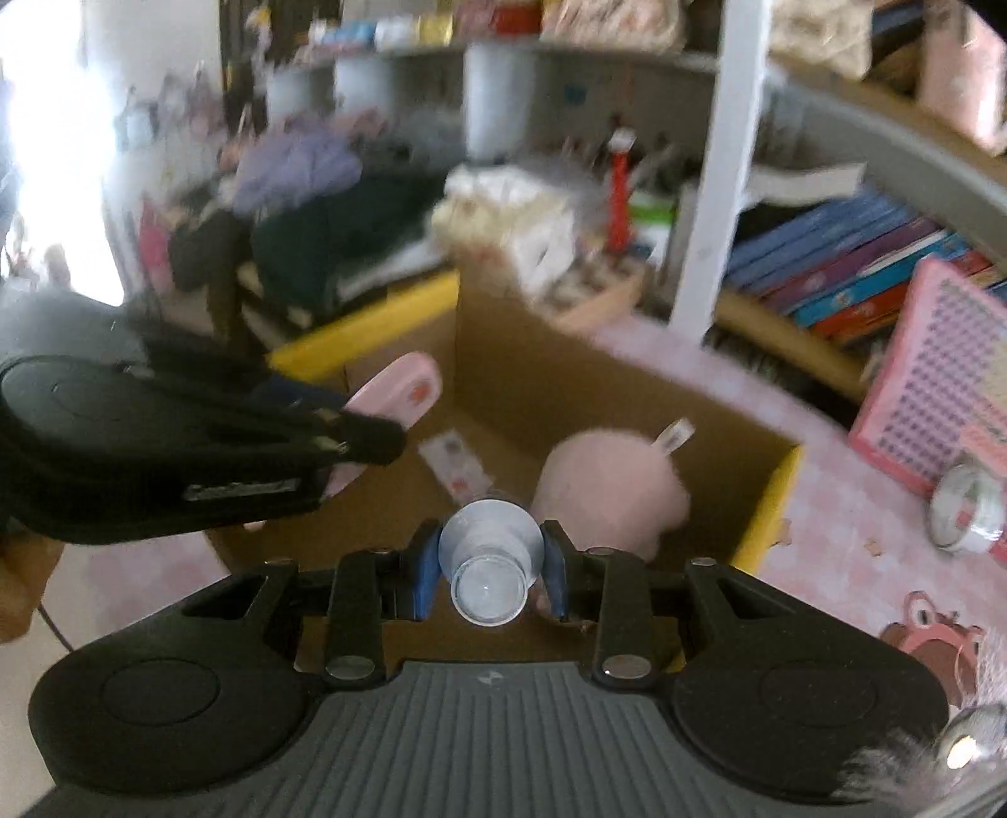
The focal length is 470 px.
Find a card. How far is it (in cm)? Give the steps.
Position in the image: (457, 463)
Opposite edges: (437, 481), (476, 454)
Span in pixels = √((476 − 437)² + (481 − 454)²) = 47 px
True span ≈ 3.3 cm
Depth = focal length × true span / span in pixels = 470 × 3.3 / 47 = 33.0 cm
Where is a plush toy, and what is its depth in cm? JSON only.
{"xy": [611, 491], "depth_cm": 22.5}
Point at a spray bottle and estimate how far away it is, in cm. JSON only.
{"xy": [491, 567], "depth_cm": 11.4}
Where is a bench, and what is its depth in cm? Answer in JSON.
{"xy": [831, 535], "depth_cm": 29.2}
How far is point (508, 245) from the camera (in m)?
0.394
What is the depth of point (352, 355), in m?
0.265
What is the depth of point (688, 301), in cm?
46.8
